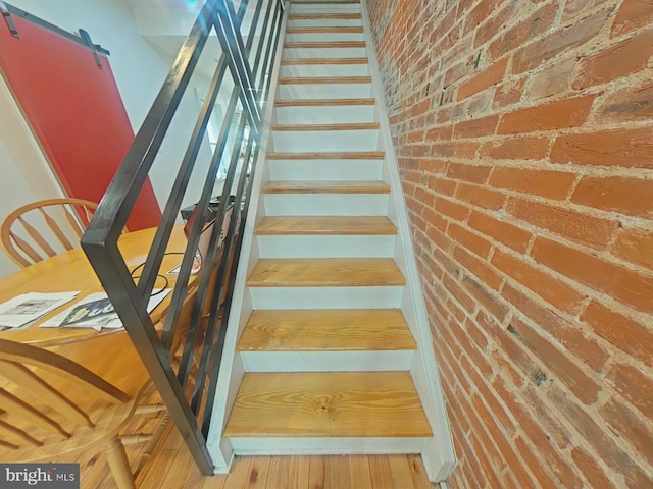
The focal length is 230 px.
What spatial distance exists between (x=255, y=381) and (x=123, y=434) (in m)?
0.67

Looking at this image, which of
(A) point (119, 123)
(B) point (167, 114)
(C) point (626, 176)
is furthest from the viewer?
(A) point (119, 123)

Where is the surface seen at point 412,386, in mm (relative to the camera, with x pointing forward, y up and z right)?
(1063, -662, 401)

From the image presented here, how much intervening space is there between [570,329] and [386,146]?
4.48ft

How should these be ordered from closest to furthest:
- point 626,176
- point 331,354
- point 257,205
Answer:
point 626,176 → point 331,354 → point 257,205

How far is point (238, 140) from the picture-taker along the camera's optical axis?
1.33m

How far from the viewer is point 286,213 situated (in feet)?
4.99

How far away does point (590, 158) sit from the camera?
0.40m

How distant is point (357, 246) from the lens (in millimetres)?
1370

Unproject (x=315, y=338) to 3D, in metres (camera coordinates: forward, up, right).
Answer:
(1.10, -0.45, -0.05)

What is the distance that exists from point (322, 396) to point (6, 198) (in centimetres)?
259

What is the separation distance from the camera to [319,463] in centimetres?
98

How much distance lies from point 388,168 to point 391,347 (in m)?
1.05

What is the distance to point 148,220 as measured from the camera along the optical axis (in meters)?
2.88

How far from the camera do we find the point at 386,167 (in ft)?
4.97

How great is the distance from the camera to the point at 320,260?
4.52ft

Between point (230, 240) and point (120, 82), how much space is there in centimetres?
292

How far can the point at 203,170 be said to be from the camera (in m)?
4.30

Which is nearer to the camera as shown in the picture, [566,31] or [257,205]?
[566,31]

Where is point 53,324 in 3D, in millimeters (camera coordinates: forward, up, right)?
(729, -256, -871)

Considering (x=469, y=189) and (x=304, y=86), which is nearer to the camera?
(x=469, y=189)

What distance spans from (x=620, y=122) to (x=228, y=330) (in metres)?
1.30

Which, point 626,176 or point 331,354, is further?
point 331,354
